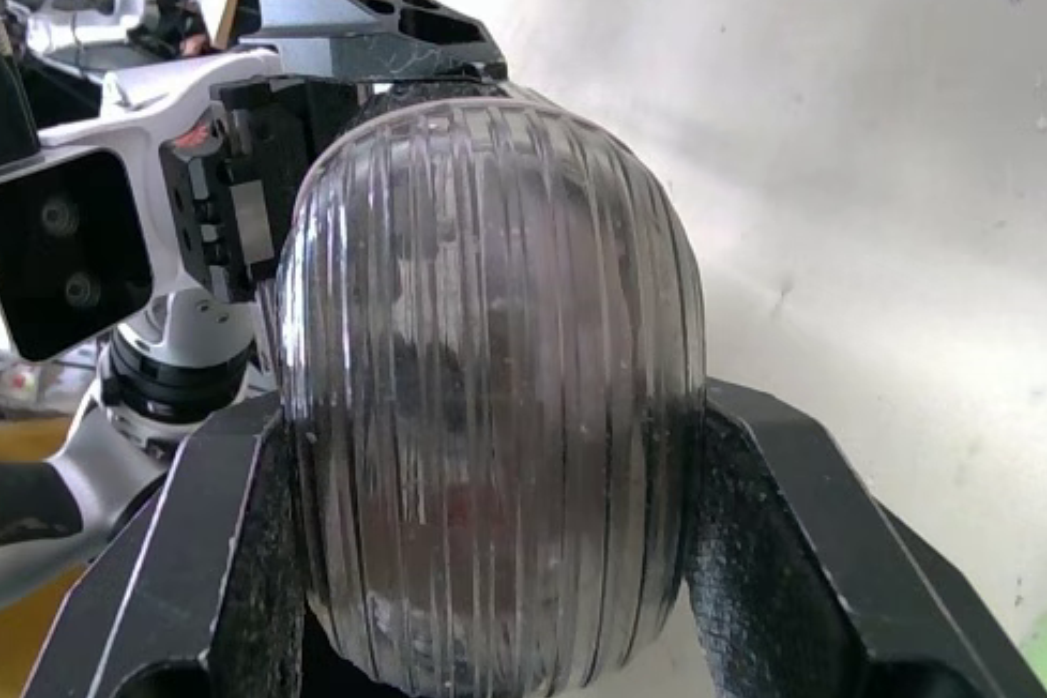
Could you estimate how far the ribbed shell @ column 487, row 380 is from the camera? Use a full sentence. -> The range from the camera to the ribbed shell @ column 487, row 380 is 7.7 centimetres.
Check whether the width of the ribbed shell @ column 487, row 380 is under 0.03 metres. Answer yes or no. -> no
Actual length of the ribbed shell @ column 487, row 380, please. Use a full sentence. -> The actual length of the ribbed shell @ column 487, row 380 is close to 6.4 centimetres.
